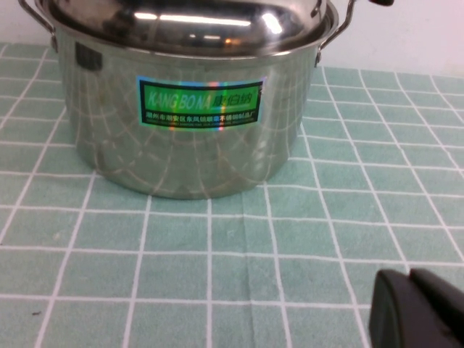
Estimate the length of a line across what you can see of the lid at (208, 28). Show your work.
Actual size ≈ 17.9 cm
Endpoints: (71, 28), (326, 28)
Apparent size = 326 − 71 = 255 px
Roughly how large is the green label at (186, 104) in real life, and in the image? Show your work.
Actual size ≈ 8.5 cm
Endpoints: (139, 103), (260, 106)
Apparent size = √((260 − 139)² + (106 − 103)²) = 121 px
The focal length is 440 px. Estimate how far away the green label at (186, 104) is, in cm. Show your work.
Depth = focal length × actual size ÷ apparent size = 440 × 8.5 ÷ 121 = 30.9 cm
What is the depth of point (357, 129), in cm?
48.3
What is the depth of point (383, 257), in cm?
33.9
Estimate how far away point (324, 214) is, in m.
0.368
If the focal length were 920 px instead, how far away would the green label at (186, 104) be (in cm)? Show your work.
Depth = focal length × actual size ÷ apparent size = 920 × 8.5 ÷ 121 = 64.6 cm
